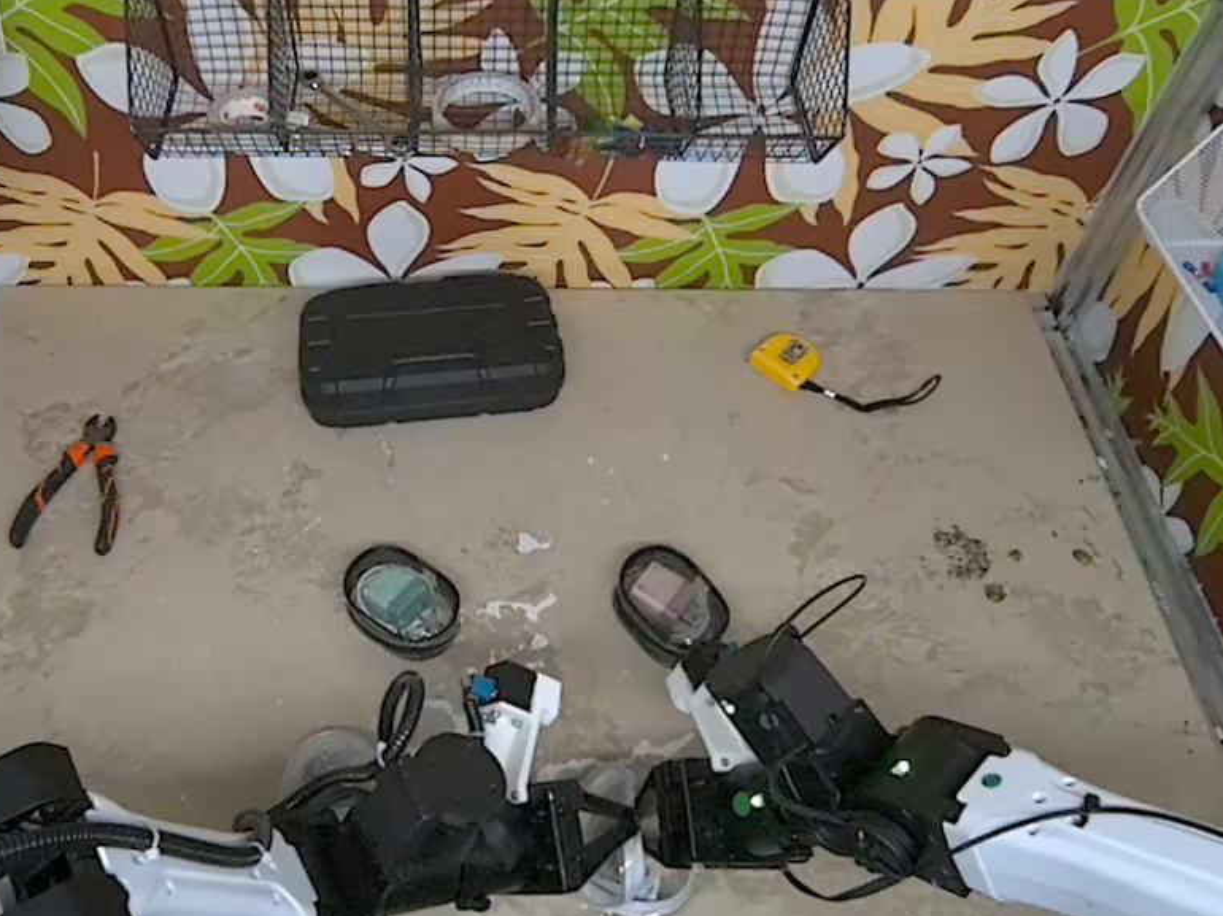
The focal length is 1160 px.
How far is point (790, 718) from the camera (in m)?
0.665
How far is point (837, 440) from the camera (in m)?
1.117
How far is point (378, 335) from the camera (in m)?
1.126
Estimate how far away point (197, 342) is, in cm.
120.1
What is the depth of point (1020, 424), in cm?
115.0
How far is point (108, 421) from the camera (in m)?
1.121
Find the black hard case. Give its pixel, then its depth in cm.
(437, 345), 112.0 cm
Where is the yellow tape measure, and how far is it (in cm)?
(791, 361), 115.9 cm
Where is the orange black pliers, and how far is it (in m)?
(99, 446), 1.094 m
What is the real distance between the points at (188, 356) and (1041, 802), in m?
0.873
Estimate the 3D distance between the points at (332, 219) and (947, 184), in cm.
62.3
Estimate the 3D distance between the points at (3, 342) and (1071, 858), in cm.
104.5
